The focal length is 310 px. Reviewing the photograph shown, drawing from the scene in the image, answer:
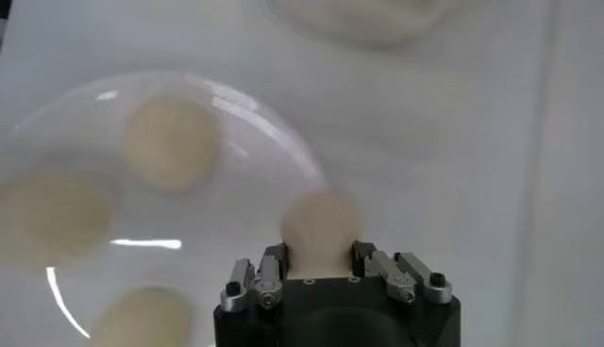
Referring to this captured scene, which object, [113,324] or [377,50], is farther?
[377,50]

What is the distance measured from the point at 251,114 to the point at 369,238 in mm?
174

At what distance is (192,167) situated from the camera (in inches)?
11.36

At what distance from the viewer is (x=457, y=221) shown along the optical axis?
0.352m

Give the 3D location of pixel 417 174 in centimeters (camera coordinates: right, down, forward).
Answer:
(12.3, -0.2, 34.2)

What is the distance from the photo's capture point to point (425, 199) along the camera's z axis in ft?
1.128

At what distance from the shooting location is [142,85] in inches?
10.52

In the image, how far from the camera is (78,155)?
0.263 metres

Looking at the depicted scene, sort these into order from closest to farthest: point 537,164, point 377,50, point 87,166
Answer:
point 87,166
point 377,50
point 537,164

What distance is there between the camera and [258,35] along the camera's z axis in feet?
1.008

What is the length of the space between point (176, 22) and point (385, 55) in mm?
213

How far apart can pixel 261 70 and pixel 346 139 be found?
4.31 inches

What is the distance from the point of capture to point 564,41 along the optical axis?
38.5 cm

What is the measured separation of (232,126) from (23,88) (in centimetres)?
17.5

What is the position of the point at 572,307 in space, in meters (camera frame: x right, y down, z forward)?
(0.294, 0.144, 0.342)

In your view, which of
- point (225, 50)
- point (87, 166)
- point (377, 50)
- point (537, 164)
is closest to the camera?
point (87, 166)

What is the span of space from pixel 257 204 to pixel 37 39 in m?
0.235

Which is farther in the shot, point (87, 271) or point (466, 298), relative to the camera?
point (466, 298)

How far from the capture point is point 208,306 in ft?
0.944

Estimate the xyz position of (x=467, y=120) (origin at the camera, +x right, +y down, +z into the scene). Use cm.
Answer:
(18.6, -6.5, 35.7)

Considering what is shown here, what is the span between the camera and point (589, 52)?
386 mm

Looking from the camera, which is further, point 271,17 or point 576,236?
point 576,236

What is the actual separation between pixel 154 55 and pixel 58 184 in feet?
0.455
